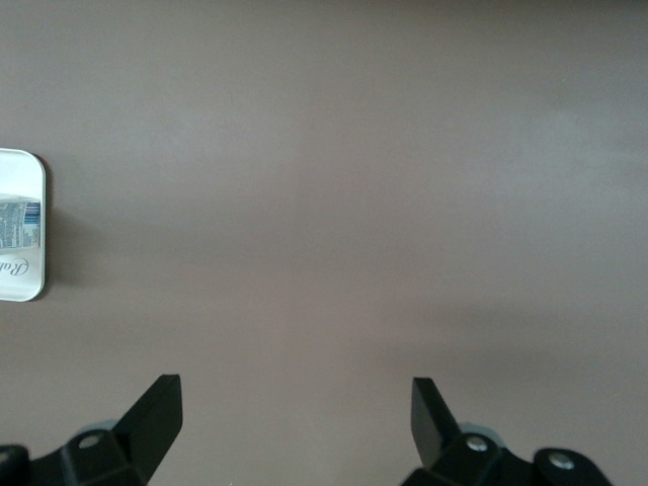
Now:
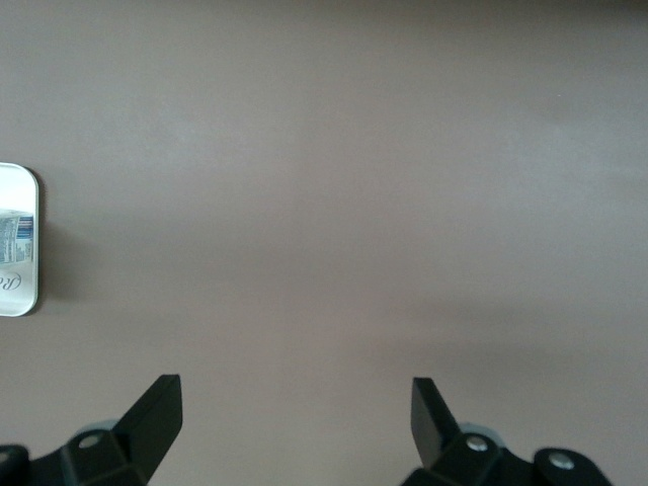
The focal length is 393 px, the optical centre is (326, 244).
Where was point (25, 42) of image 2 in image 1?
[33, 29]
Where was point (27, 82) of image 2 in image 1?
[35, 69]
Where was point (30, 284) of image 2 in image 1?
[37, 269]
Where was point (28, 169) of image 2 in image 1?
[35, 156]
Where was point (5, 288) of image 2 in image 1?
[13, 273]
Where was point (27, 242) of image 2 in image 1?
[35, 228]
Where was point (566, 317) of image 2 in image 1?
[571, 303]
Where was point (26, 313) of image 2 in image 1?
[33, 298]
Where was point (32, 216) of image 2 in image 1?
[39, 202]
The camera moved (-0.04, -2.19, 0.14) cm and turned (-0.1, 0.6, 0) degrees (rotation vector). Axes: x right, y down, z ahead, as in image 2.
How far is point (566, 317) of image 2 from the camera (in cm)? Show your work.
In image 1: (571, 303)
Lens distortion: small
Corrected for the turn = (571, 303) rotated by (0.1, -0.6, 0) degrees = (565, 302)
Parallax in y = 302 − 317 = -15 px
Pixels from centre = 302 − 244 = 58 px
Depth = (focal length × move down − pixels from centre × move ahead) / parallax = (393 × (-2.19) − 58 × 0.14) / (-15) = (-860.67 − 8.12) / (-15) = -868.79 / (-15) = 57.9 cm
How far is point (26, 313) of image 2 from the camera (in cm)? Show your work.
In image 1: (33, 298)
Lens distortion: small
Corrected for the turn = (33, 298) rotated by (0.1, -0.6, 0) degrees = (27, 298)
Parallax in y = 298 − 313 = -15 px
Pixels from centre = 298 − 244 = 54 px
Depth = (focal length × move down − pixels from centre × move ahead) / parallax = (393 × (-2.19) − 54 × 0.14) / (-15) = (-860.67 − 7.56) / (-15) = -868.23 / (-15) = 57.9 cm
